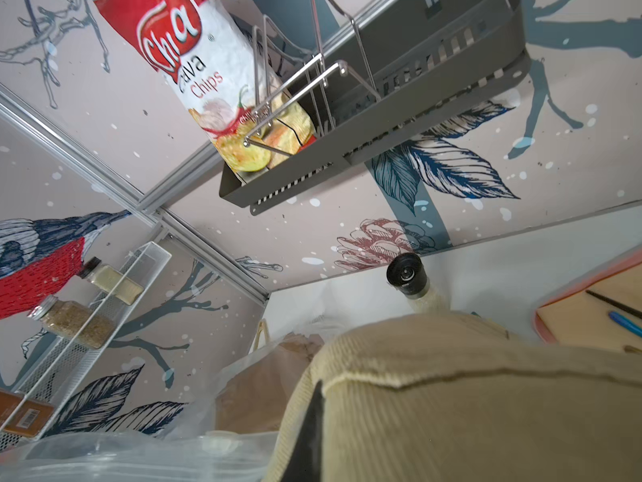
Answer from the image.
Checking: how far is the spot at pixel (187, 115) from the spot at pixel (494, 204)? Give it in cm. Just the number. 61.6
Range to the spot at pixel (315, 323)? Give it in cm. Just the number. 68.2
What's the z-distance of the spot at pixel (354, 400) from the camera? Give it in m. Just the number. 0.081
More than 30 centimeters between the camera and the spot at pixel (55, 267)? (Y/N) Y.
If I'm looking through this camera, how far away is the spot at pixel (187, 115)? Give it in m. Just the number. 0.539
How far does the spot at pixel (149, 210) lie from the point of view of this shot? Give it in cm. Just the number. 70.6
